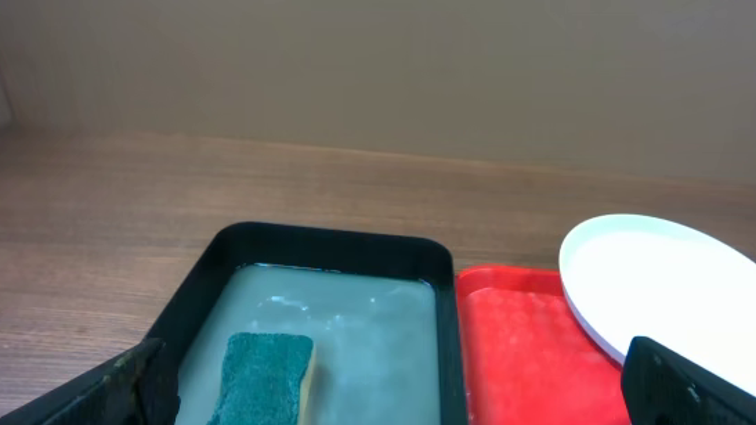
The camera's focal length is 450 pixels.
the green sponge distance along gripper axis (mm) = 89
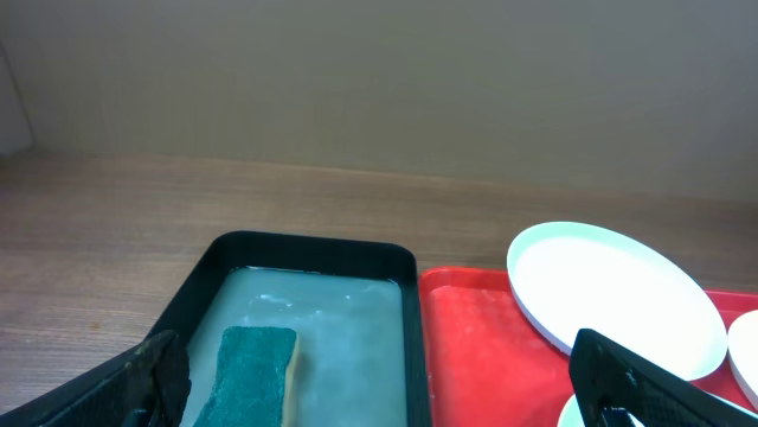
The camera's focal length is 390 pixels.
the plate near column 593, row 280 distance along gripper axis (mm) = 261
